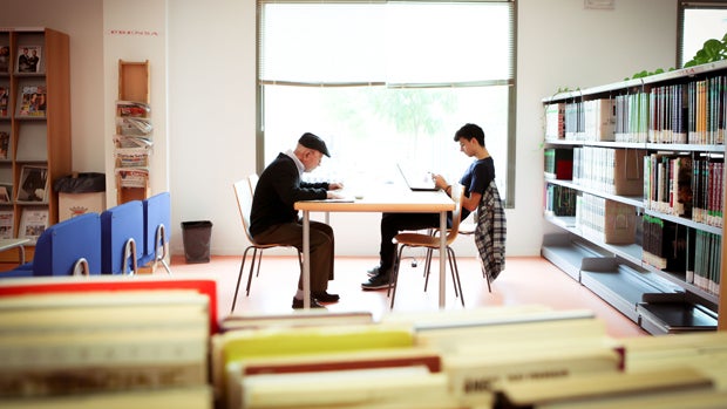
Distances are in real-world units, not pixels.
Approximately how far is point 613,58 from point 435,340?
20.7ft

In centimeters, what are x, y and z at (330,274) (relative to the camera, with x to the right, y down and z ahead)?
(-23, 49, 482)

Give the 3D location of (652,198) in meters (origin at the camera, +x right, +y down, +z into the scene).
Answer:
(1.73, -0.04, 4.17)

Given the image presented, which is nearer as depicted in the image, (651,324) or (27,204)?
(651,324)

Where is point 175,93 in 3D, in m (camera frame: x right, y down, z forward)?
(-1.80, -1.06, 6.65)

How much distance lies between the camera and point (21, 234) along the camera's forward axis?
6336mm

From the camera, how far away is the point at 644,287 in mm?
4934

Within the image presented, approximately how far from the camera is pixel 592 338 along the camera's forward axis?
109 centimetres

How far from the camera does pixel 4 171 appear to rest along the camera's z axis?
21.0 feet

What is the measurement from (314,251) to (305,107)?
2639 mm

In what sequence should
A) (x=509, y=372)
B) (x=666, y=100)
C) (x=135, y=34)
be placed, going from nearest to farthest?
(x=509, y=372), (x=666, y=100), (x=135, y=34)

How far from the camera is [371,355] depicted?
101cm

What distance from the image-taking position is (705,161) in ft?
12.0

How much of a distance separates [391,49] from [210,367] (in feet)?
19.3

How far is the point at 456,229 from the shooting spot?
14.4 feet

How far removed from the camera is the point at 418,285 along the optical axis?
5.45 meters

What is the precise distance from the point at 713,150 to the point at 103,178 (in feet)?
16.6

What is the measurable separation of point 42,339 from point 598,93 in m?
5.39

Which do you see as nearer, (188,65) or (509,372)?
(509,372)

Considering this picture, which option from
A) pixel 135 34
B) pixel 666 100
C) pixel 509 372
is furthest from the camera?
pixel 135 34

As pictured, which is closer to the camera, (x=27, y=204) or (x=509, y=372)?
(x=509, y=372)

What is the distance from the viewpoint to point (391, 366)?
0.99 m

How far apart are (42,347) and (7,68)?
613cm
